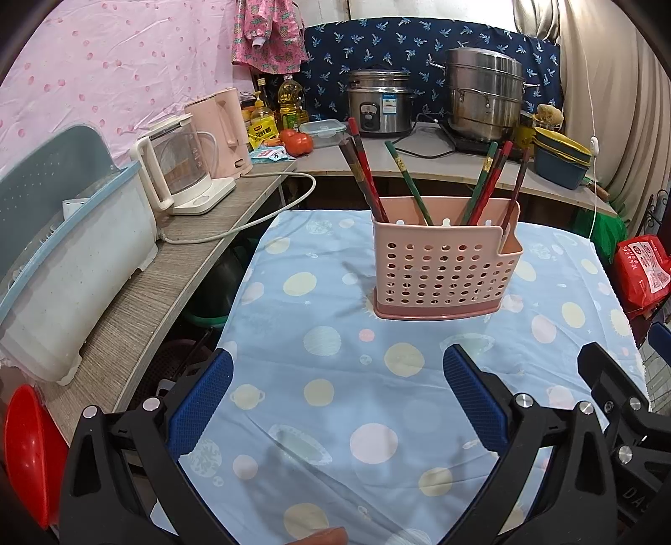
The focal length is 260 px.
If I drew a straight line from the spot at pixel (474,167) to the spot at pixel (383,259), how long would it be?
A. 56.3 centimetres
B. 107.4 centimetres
A
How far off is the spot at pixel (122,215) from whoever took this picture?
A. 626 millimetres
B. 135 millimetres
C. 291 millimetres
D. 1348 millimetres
C
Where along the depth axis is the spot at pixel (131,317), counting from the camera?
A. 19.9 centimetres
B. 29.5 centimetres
B
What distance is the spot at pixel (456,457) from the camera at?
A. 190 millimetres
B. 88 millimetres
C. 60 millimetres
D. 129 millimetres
A
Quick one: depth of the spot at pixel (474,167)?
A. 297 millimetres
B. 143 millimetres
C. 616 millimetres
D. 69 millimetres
C
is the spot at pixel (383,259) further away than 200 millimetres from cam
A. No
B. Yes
B
